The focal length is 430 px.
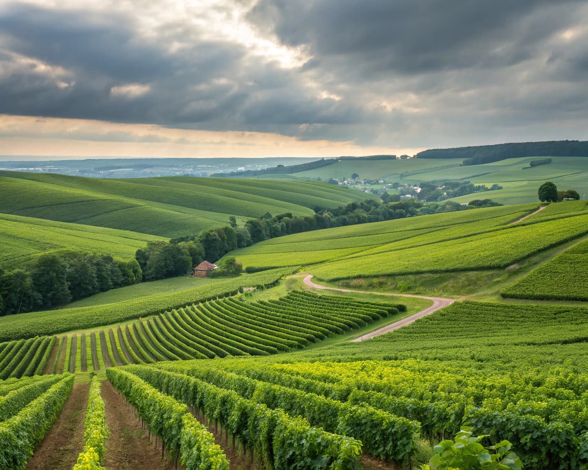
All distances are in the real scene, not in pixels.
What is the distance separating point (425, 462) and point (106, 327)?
6429 centimetres

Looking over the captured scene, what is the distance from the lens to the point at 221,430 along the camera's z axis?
2072 cm

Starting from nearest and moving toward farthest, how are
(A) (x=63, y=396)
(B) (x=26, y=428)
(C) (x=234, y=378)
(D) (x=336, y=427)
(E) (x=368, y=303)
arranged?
(D) (x=336, y=427) → (B) (x=26, y=428) → (C) (x=234, y=378) → (A) (x=63, y=396) → (E) (x=368, y=303)

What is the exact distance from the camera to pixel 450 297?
2345 inches

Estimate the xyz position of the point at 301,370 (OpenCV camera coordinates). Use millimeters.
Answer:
(438, 8317, 26344)

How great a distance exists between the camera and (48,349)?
56094 millimetres

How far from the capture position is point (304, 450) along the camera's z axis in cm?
1239

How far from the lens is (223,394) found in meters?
20.6

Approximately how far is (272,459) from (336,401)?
10.4ft

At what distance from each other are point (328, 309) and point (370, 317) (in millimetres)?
7178

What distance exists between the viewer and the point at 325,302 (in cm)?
6431

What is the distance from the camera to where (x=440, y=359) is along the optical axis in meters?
31.5

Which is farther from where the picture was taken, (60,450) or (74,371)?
(74,371)

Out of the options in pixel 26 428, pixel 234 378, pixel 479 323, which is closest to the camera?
pixel 26 428

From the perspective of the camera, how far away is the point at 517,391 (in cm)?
1748

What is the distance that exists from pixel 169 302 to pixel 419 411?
68446mm

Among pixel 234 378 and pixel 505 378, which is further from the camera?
pixel 234 378

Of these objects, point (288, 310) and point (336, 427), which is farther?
point (288, 310)

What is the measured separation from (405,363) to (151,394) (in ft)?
52.5

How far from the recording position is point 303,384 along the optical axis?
71.4ft

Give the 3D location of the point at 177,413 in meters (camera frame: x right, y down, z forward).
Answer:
(-4.92, 7.53, 18.03)

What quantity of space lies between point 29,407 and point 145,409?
584cm

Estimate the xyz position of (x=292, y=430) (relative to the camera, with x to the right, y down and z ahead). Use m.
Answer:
(-0.05, 6.16, 13.51)
